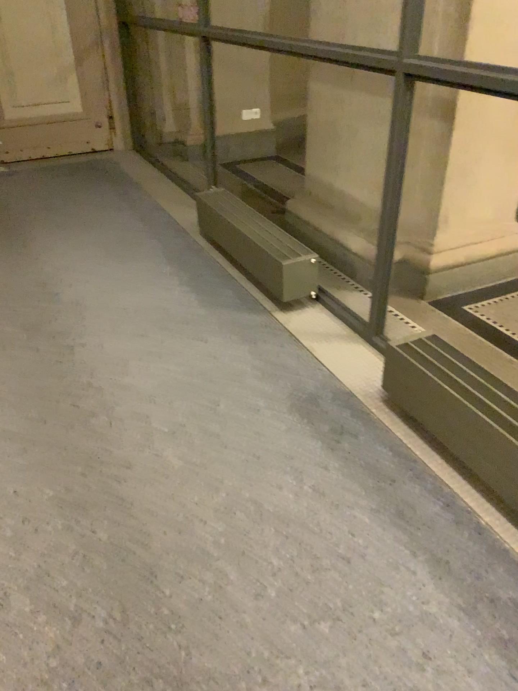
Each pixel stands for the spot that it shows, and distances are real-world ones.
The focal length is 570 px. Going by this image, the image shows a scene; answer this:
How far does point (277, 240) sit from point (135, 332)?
2.82ft

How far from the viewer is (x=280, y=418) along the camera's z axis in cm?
215

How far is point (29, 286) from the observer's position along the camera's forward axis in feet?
10.3

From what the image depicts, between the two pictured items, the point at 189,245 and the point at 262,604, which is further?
the point at 189,245

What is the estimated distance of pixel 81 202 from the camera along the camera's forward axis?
4336 mm

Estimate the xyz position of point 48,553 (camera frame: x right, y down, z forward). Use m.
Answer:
(-0.60, 0.62, 1.65)

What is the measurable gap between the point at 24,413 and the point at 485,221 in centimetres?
248

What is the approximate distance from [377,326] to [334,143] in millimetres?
1122

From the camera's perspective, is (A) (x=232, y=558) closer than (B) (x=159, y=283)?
Yes

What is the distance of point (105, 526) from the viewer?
5.67 feet

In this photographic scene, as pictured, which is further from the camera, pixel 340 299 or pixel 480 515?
pixel 340 299

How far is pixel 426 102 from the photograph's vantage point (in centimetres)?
262

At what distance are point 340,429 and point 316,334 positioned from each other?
663mm

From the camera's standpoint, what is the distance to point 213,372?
242 centimetres

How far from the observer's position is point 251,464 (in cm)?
195

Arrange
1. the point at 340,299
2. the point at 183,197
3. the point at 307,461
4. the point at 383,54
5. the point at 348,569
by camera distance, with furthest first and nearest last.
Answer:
the point at 183,197, the point at 340,299, the point at 383,54, the point at 307,461, the point at 348,569

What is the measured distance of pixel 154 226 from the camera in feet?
12.8

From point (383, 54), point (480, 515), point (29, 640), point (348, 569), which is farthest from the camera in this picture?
point (383, 54)

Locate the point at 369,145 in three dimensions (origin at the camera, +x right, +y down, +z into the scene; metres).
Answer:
(0.56, -0.96, 2.86)

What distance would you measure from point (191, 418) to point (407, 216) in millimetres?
1590

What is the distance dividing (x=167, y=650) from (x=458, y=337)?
1.43 metres

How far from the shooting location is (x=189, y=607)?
4.92 feet

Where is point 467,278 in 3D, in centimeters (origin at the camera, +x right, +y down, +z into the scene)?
(112, -32, 308)
